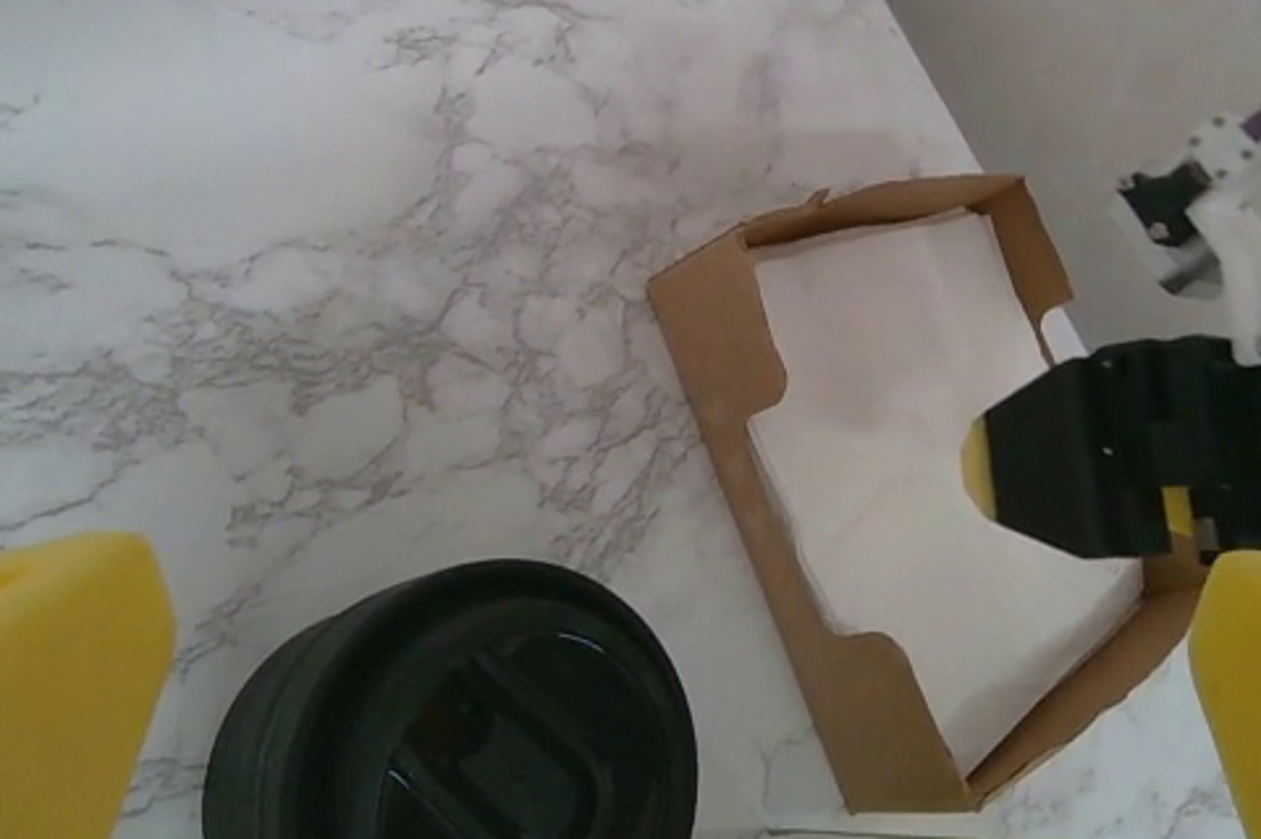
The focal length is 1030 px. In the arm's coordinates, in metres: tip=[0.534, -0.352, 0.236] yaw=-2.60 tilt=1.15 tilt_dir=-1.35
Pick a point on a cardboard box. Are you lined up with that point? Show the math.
Cardboard box: pixel (871, 714)
Going straight down, the gripper lands at: (167, 757)
Error right in the image ≈ 0.208 m
Error up in the image ≈ 0.025 m
Image right, in the arm's axes = (cos(yaw), sin(yaw)) = (cos(-2.60), sin(-2.60)) = (-0.857, -0.516)
Image up, in the arm's axes = (-sin(yaw), cos(yaw)) = (0.516, -0.857)
Move = error right × image right + error up × image up = 0.208 × (-0.857, -0.516) + 0.025 × (0.516, -0.857) = (-0.165, -0.129) m
New position = tip + move = (0.534, -0.352) + (-0.165, -0.129) = (0.369, -0.481) m
Distance to move = √((-0.165)² + (-0.129)²) = 0.209 m
Lined up (within 0.02 m)? 0.209 ≥ 0.02, so no
